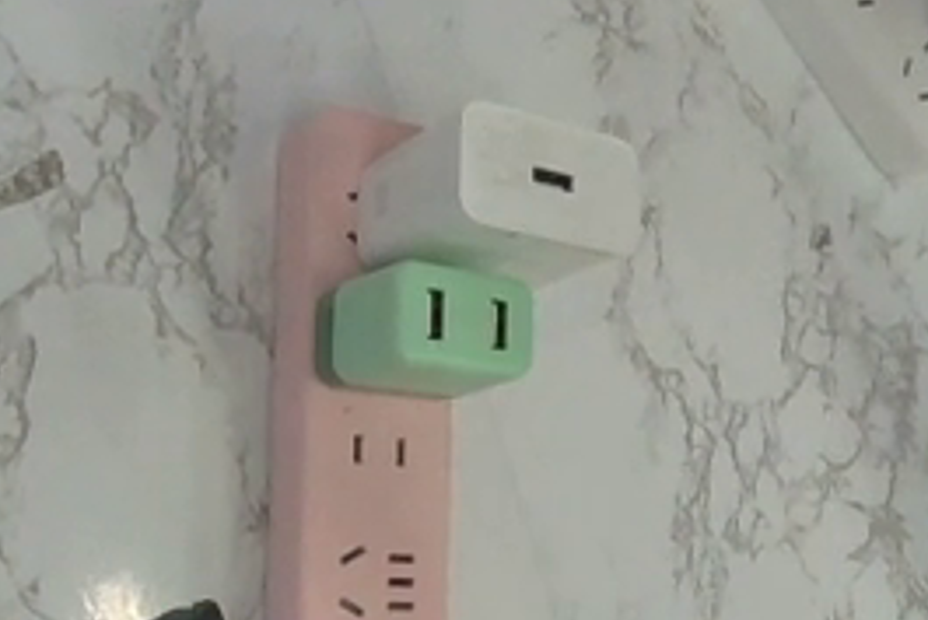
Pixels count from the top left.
Is the white adapter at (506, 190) less than 8 centimetres wide from edge to edge?
=> yep
Toward the pink power strip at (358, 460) in the image: is the green plug moved up or down?
=> down
Going by the image alone, is the pink power strip on the right or the left of the white adapter?
=> left
Assuming the white adapter stays put, should the pink power strip be carried down or up in the picture to reach it?
=> up
